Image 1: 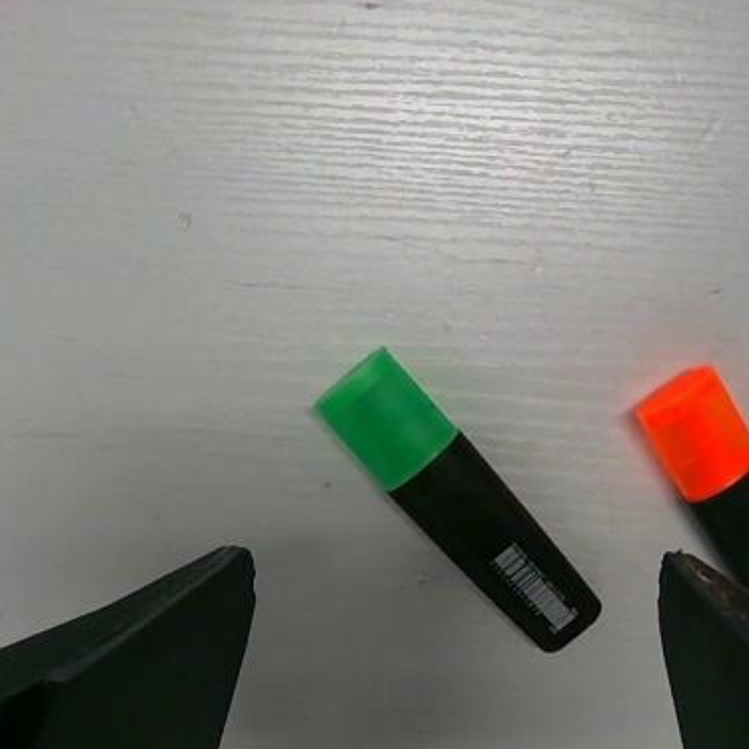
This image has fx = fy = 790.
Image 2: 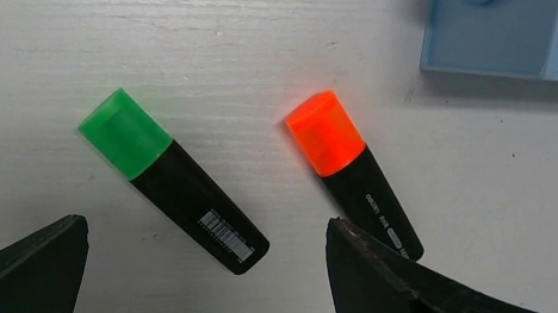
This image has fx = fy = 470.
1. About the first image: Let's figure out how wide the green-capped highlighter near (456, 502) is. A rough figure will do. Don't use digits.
Three centimetres.
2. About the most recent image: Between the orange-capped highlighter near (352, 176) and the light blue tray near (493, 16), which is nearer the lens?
The light blue tray.
